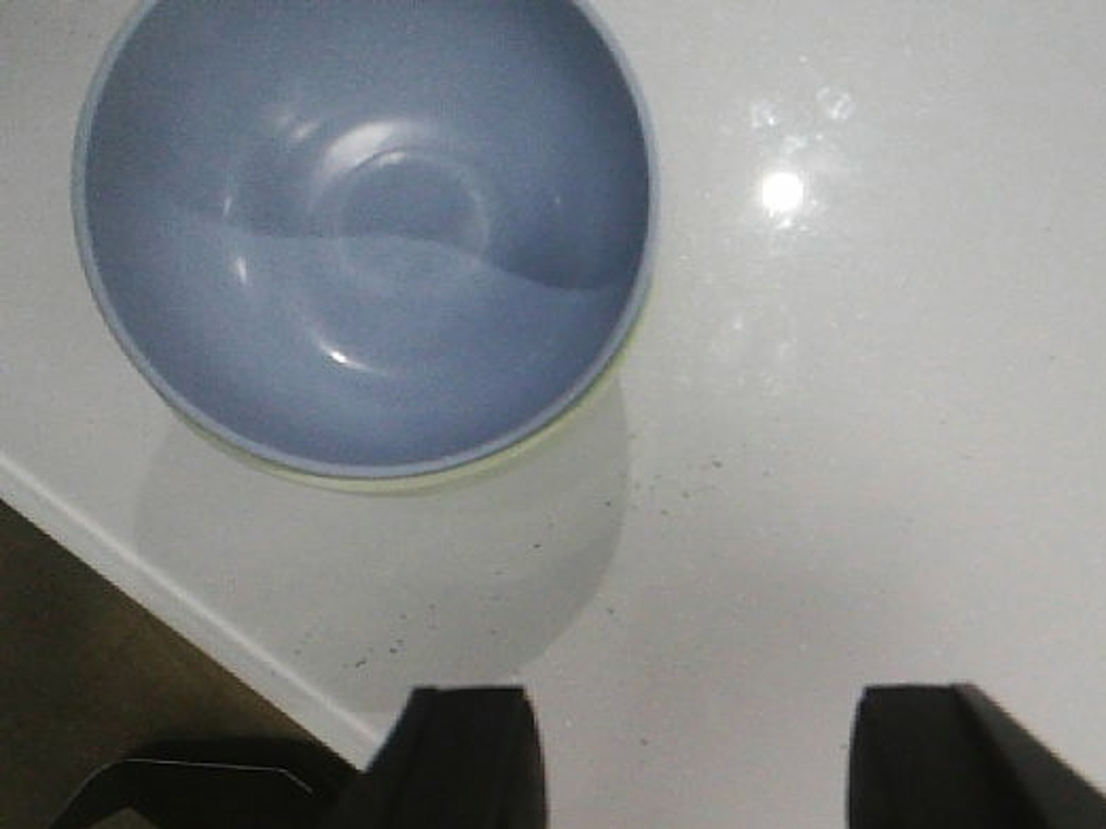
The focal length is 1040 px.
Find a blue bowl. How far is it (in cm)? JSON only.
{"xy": [363, 223], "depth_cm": 31.0}
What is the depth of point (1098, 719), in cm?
29.3
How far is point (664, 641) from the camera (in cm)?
29.6
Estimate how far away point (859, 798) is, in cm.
10.8
